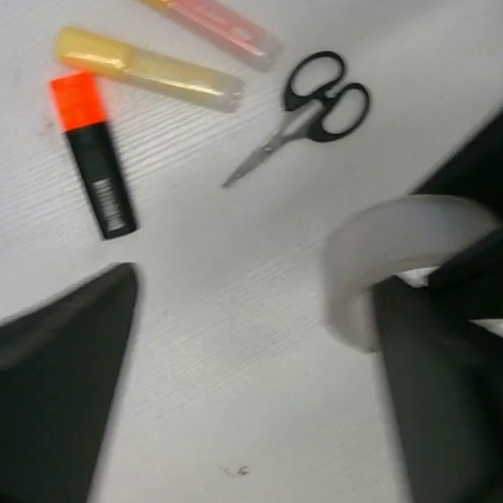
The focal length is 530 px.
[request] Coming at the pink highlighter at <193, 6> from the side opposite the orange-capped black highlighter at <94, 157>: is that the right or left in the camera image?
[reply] right
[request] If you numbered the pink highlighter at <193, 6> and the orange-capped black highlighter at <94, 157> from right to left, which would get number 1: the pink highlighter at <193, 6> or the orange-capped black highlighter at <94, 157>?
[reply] the pink highlighter
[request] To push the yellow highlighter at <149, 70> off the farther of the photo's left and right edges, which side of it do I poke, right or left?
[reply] left
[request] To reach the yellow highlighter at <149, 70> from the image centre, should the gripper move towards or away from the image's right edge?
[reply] away from
